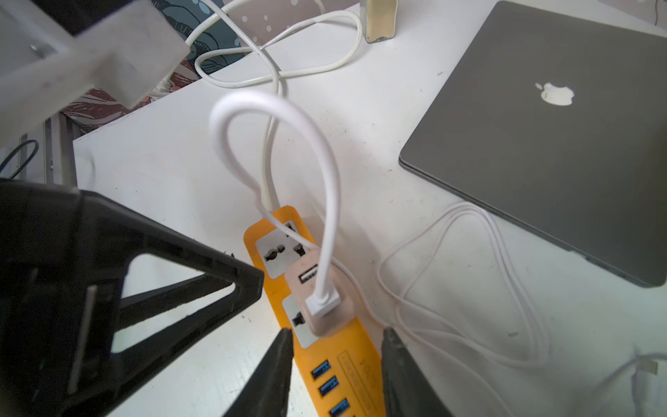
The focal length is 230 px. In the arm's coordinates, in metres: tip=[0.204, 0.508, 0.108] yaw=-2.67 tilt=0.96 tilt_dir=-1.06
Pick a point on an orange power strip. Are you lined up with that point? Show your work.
Orange power strip: pixel (339, 367)
Going straight down, the gripper lands at: (340, 341)
Offset right in the image: about -0.001 m
Offset up in the image: about -0.013 m
Image right, in the arm's axes = (cos(yaw), sin(yaw)) = (cos(-2.67), sin(-2.67)) = (-0.891, -0.454)
Image up, in the arm's axes = (-sin(yaw), cos(yaw)) = (0.454, -0.891)
Move = offset right * image right + offset up * image up = -0.001 * (-0.891, -0.454) + (-0.013) * (0.454, -0.891) = (-0.005, 0.012) m
Target = tip + move = (0.204, 0.508) + (-0.005, 0.012) = (0.199, 0.520) m
Length of the move = sqrt((-0.005)^2 + 0.012^2) = 0.013 m
Lined up (within 0.02 m)? 0.013 < 0.02, so yes
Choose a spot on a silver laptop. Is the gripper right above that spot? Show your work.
Silver laptop: pixel (540, 132)
Going straight down, the gripper lands at: (340, 341)
Offset right in the image: about 0.198 m
Offset up in the image: about 0.171 m
Image right, in the arm's axes = (cos(yaw), sin(yaw)) = (cos(-2.67), sin(-2.67)) = (-0.891, -0.454)
Image up, in the arm's axes = (-sin(yaw), cos(yaw)) = (0.454, -0.891)
Move = offset right * image right + offset up * image up = 0.198 * (-0.891, -0.454) + 0.171 * (0.454, -0.891) = (-0.099, -0.242) m
Target = tip + move = (0.204, 0.508) + (-0.099, -0.242) = (0.105, 0.266) m
Length of the move = sqrt((-0.099)^2 + (-0.242)^2) = 0.261 m
Lined up (within 0.02 m)? 0.261 >= 0.02, so no
